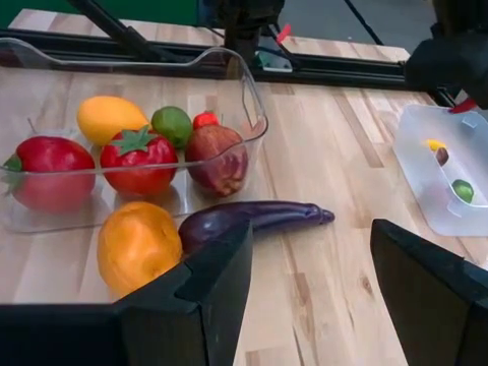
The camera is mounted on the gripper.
Input: To push the green fruit near x=170, y=121 toward the gripper, which side of it should your hand go on, right or left, as seen from the camera?
Output: Left
Input: If both were the same real size, which would look smaller in the photo: the green fruit near x=170, y=121 or the yellow pepper near x=140, y=244?
Output: The green fruit
Input: In OpenGL-style texture coordinates with v = 0 at the bottom of the image, which has the greater v, the yellow pepper near x=140, y=244 or the green fruit near x=170, y=121?
Output: The green fruit
Input: Suppose the lens faces south horizontally: is the green fruit near x=170, y=121 more to the east or west of the image centre?
Output: East
